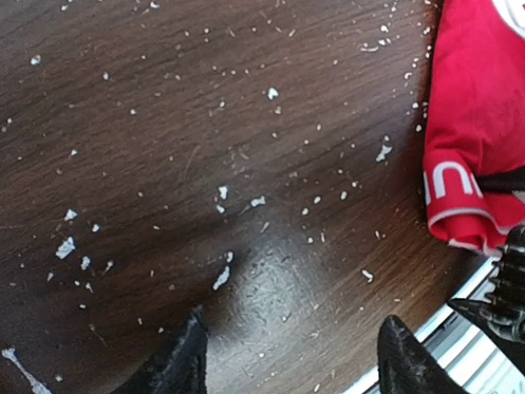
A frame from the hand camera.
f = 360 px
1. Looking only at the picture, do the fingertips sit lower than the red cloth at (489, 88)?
yep
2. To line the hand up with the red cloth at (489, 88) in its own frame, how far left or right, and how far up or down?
right by 4.9 inches, then up by 1.5 inches
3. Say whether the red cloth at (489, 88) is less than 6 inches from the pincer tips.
nope
